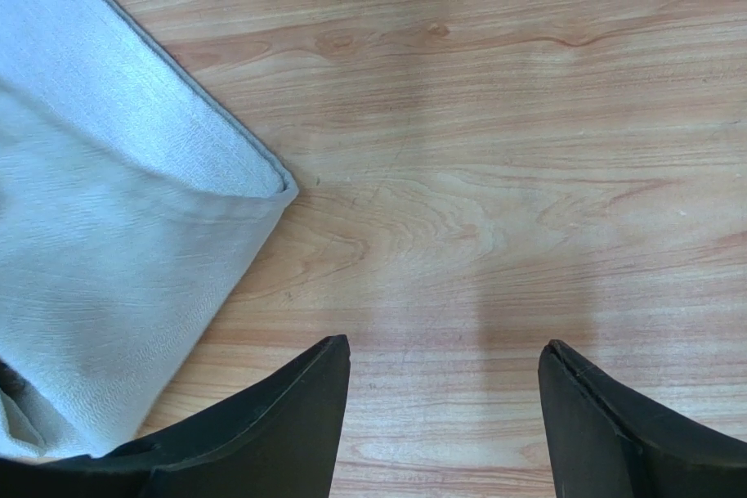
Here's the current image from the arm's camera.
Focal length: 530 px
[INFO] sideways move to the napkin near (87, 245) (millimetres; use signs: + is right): -182
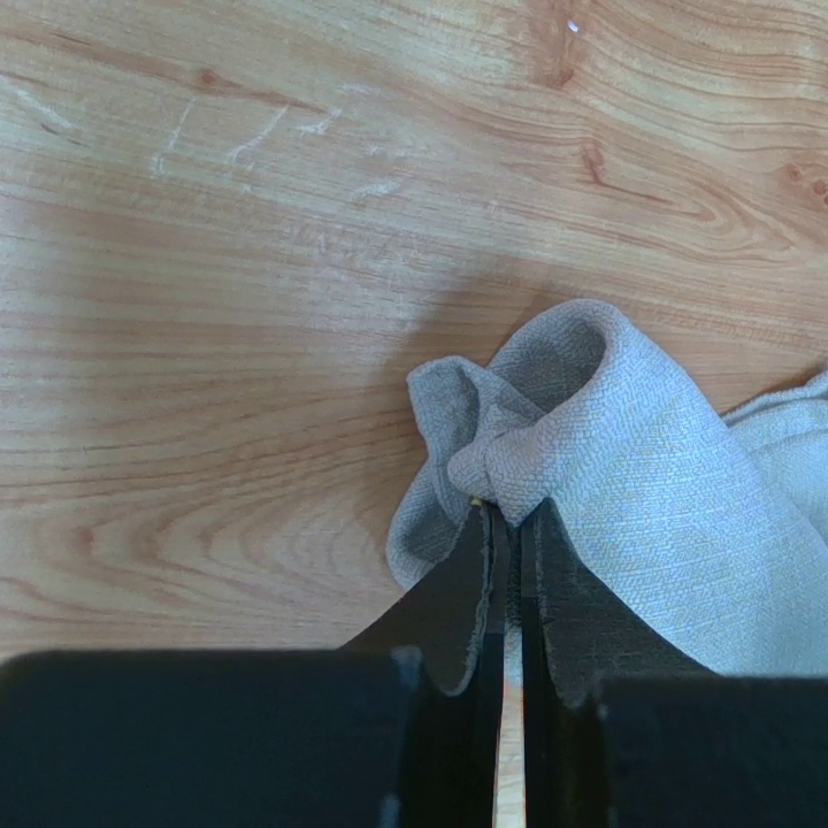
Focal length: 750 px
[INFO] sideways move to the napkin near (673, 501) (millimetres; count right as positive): 35
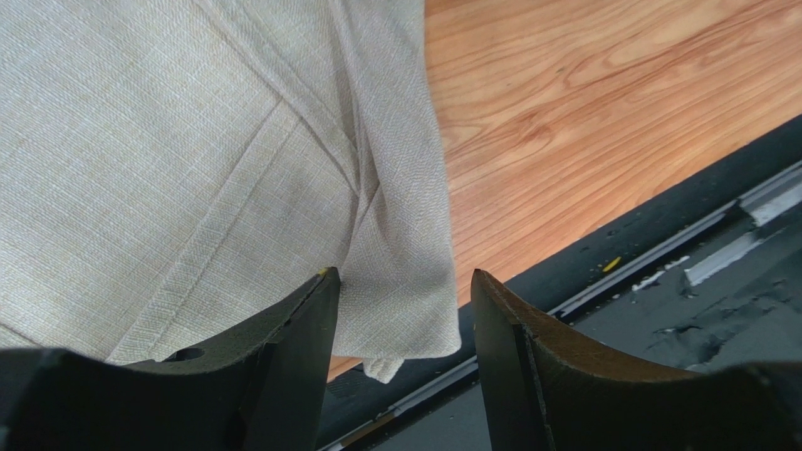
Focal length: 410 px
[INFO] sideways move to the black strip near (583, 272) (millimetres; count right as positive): 99
